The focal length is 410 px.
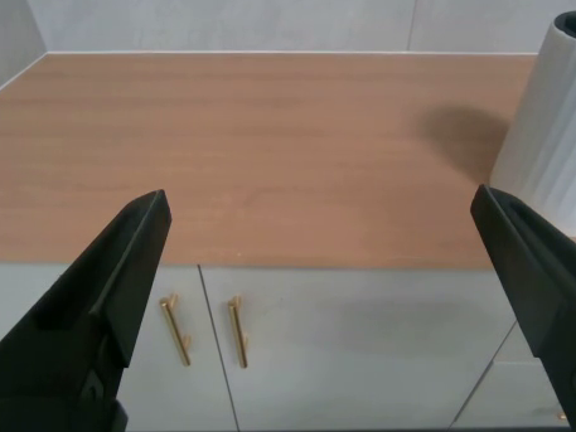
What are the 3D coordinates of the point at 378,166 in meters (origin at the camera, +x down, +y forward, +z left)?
(-0.066, 0.546, -0.121)

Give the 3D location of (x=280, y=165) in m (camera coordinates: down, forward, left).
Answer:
(-0.067, 0.547, 0.010)

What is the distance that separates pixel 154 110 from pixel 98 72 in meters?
0.22

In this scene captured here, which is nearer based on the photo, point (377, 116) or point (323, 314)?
point (323, 314)

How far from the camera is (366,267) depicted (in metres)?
0.42

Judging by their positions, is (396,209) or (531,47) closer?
(396,209)

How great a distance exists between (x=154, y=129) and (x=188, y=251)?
0.895 ft

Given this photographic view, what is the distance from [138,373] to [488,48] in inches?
36.17

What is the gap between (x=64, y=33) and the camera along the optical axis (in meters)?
0.85

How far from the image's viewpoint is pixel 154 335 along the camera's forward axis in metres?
0.56

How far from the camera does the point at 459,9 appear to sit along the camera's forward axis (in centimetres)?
79.5

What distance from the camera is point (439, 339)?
54.9 centimetres

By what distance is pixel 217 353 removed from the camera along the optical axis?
0.59 metres

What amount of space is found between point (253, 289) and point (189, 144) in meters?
0.25

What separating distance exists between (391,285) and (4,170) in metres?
0.53

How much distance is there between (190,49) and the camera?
86.4 cm

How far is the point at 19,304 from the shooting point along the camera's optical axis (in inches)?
19.85

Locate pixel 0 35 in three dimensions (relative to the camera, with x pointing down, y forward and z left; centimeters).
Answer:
(-32.6, 73.4, 52.0)

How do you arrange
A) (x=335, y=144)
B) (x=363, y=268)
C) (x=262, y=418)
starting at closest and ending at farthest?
(x=363, y=268) < (x=335, y=144) < (x=262, y=418)

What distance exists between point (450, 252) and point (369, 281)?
9.1 cm

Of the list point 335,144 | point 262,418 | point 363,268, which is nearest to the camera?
point 363,268

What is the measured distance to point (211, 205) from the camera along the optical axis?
0.49m

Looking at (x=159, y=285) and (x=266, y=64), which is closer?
(x=159, y=285)
